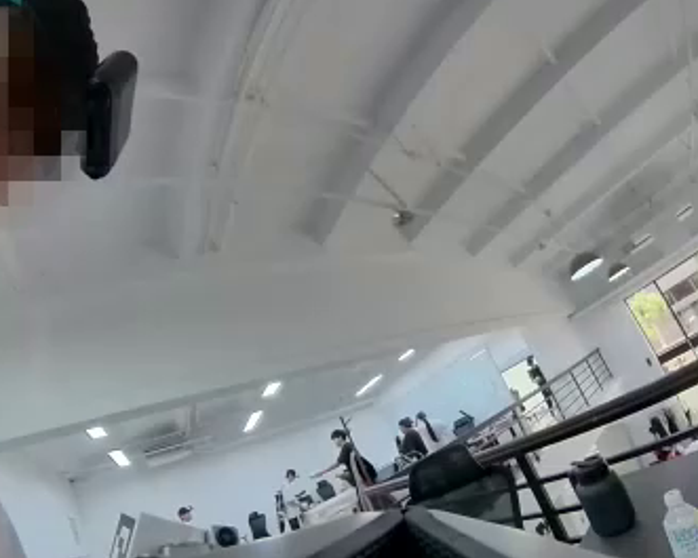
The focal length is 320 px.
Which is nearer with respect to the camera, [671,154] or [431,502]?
[431,502]

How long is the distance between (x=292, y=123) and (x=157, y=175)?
1014 millimetres

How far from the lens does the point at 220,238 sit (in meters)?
2.620

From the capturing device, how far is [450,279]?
4.191 m

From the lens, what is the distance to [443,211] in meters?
3.755

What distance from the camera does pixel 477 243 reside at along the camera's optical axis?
446.8 centimetres

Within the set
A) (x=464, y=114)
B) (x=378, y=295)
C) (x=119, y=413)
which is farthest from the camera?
(x=378, y=295)

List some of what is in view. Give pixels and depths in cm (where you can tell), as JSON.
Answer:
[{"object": "small clear bottle", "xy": [692, 535]}, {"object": "dark flask", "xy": [597, 497], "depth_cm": 50.3}]

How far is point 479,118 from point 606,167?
2330 mm

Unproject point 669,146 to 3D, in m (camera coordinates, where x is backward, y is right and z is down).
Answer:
(-3.204, 4.355, -2.234)

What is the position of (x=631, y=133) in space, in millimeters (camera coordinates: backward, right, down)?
(-3116, 3432, -2105)

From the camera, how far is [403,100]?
7.683ft

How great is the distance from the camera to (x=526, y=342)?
4.833m

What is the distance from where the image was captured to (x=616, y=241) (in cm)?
472.8

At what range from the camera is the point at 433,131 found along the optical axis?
2913mm

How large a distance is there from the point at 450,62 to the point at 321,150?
118.1 centimetres

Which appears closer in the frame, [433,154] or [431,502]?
[431,502]

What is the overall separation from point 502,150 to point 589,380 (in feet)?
14.208
